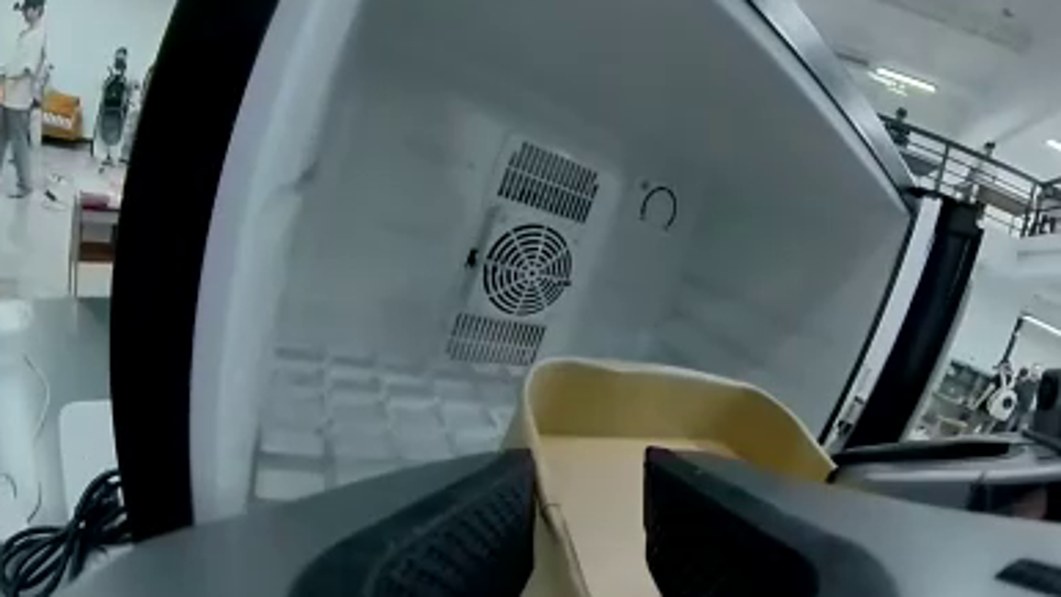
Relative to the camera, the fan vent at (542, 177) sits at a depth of 34 centimetres.
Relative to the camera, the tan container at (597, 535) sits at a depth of 13 centimetres.
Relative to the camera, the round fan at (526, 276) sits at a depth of 34 centimetres.
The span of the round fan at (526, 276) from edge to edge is 7 centimetres.
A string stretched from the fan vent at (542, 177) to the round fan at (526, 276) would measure 8 centimetres.
